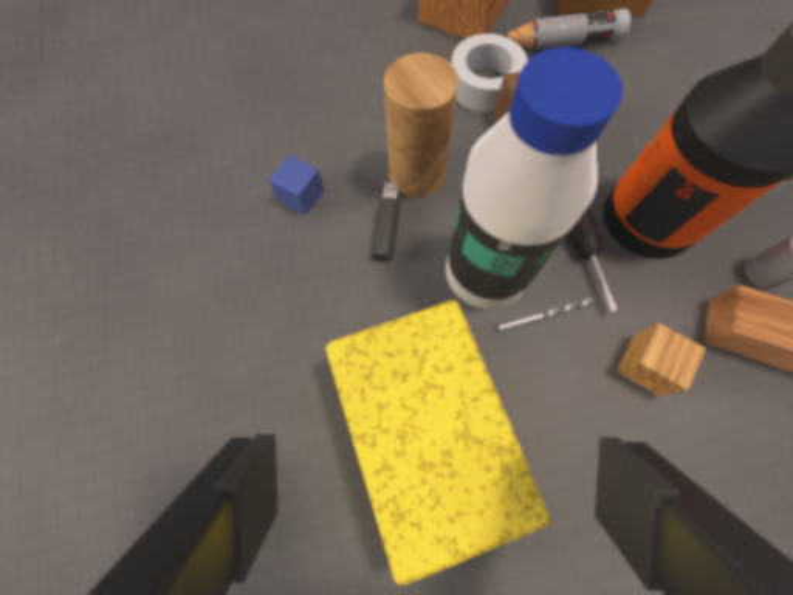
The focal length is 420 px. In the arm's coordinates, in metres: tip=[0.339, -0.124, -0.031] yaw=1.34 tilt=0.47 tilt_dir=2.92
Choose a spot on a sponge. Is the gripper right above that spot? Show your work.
Sponge: at (434, 442)
Spot straight below the gripper: (428, 469)
Gap right in the image: about 0.003 m
Gap up in the image: about 0.011 m
Image right, in the arm's axes = (cos(yaw), sin(yaw)) = (cos(1.34), sin(1.34)) = (0.229, 0.973)
Image up, in the arm's axes = (-sin(yaw), cos(yaw)) = (-0.973, 0.229)
Move = gap right * image right + gap up * image up = 0.003 * (0.229, 0.973) + 0.011 * (-0.973, 0.229) = (-0.010, 0.005) m
Target = tip + move = (0.339, -0.124) + (-0.010, 0.005) = (0.329, -0.119) m
Length of the move = sqrt((-0.010)^2 + 0.005^2) = 0.011 m
Lined up (within 0.02 m)? 0.011 < 0.02, so yes
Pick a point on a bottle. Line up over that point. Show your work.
Bottle: at (530, 175)
Spot straight below the gripper: (428, 469)
Gap right in the image: about 0.031 m
Gap up in the image: about 0.094 m
Image right, in the arm's axes = (cos(yaw), sin(yaw)) = (cos(1.34), sin(1.34)) = (0.229, 0.973)
Image up, in the arm's axes = (-sin(yaw), cos(yaw)) = (-0.973, 0.229)
Move = gap right * image right + gap up * image up = 0.031 * (0.229, 0.973) + 0.094 * (-0.973, 0.229) = (-0.084, 0.052) m
Target = tip + move = (0.339, -0.124) + (-0.084, 0.052) = (0.255, -0.072) m
Length of the move = sqrt((-0.084)^2 + 0.052^2) = 0.099 m
Lined up already (within 0.02 m)? 0.099 >= 0.02, so no
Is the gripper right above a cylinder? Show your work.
Cylinder: at (420, 121)
Spot straight below the gripper: (428, 469)
Gap right in the image: about -0.002 m
Gap up in the image: about 0.159 m
Image right, in the arm's axes = (cos(yaw), sin(yaw)) = (cos(1.34), sin(1.34)) = (0.229, 0.973)
Image up, in the arm's axes = (-sin(yaw), cos(yaw)) = (-0.973, 0.229)
Move = gap right * image right + gap up * image up = -0.002 * (0.229, 0.973) + 0.159 * (-0.973, 0.229) = (-0.155, 0.034) m
Target = tip + move = (0.339, -0.124) + (-0.155, 0.034) = (0.184, -0.090) m
Length of the move = sqrt((-0.155)^2 + 0.034^2) = 0.159 m
Lined up (within 0.02 m)? 0.159 >= 0.02, so no
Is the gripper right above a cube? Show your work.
Cube: at (662, 360)
Spot straight below the gripper: (428, 469)
Gap right in the image: about 0.115 m
Gap up in the image: about 0.050 m
Image right, in the arm's axes = (cos(yaw), sin(yaw)) = (cos(1.34), sin(1.34)) = (0.229, 0.973)
Image up, in the arm's axes = (-sin(yaw), cos(yaw)) = (-0.973, 0.229)
Move = gap right * image right + gap up * image up = 0.115 * (0.229, 0.973) + 0.050 * (-0.973, 0.229) = (-0.022, 0.123) m
Target = tip + move = (0.339, -0.124) + (-0.022, 0.123) = (0.317, -0.001) m
Length of the move = sqrt((-0.022)^2 + 0.123^2) = 0.125 m
Lined up (within 0.02 m)? 0.125 >= 0.02, so no
